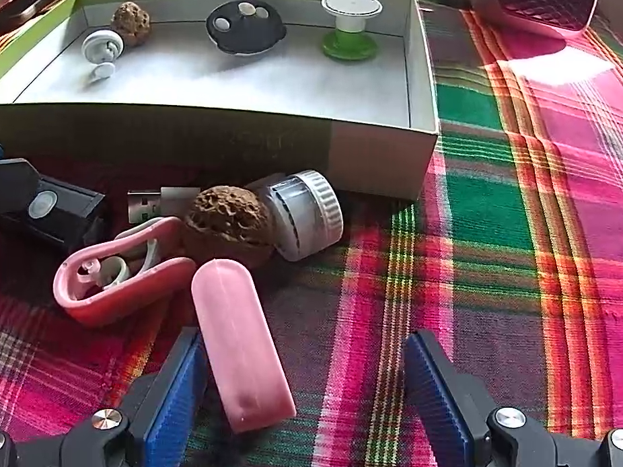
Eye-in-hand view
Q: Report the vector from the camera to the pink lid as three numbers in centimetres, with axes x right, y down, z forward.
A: (-1.6, 2.9, 10.4)
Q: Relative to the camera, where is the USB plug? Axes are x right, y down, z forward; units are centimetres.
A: (-5.3, -1.1, 13.9)
